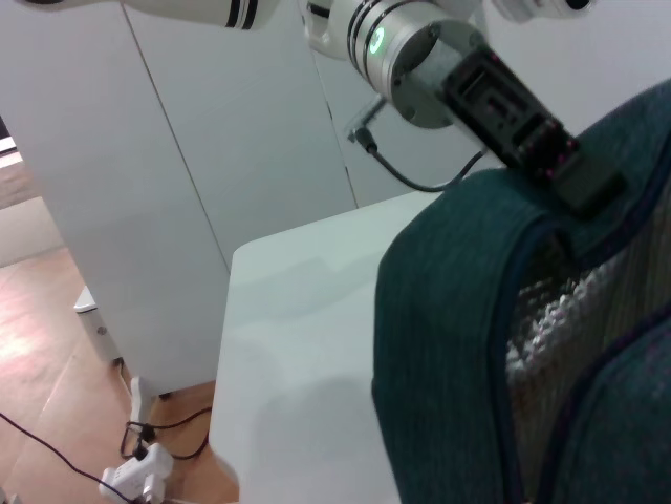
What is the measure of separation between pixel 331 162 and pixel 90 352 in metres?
1.38

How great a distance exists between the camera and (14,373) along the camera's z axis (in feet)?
7.65

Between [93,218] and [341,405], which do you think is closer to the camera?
[341,405]

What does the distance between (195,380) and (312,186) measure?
0.68 meters

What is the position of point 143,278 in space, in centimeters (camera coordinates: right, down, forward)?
(-50.6, 6.1, 161.6)

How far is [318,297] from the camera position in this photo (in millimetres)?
599

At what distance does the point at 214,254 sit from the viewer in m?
1.57

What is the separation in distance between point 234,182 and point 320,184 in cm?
20.0

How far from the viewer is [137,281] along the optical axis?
1622mm

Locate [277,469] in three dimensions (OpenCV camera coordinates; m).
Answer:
(-0.040, 0.133, 0.394)

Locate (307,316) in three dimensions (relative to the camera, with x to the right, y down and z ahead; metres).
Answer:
(-0.031, 0.056, 0.568)

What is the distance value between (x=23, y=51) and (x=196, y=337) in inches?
31.14

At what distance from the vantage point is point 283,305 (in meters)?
0.60

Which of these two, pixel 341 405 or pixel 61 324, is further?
pixel 61 324

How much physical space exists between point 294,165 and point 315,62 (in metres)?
0.23

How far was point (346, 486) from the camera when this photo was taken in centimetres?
36.5

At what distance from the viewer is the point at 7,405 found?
2133 millimetres

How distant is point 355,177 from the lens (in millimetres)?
1464

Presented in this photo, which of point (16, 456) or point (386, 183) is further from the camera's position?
point (16, 456)

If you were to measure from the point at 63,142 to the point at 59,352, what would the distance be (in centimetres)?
123.0

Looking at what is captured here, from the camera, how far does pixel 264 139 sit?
1.43 metres

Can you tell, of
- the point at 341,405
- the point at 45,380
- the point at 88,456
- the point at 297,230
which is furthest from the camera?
the point at 45,380

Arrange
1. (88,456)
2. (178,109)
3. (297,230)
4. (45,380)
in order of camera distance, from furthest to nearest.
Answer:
(45,380) → (88,456) → (178,109) → (297,230)
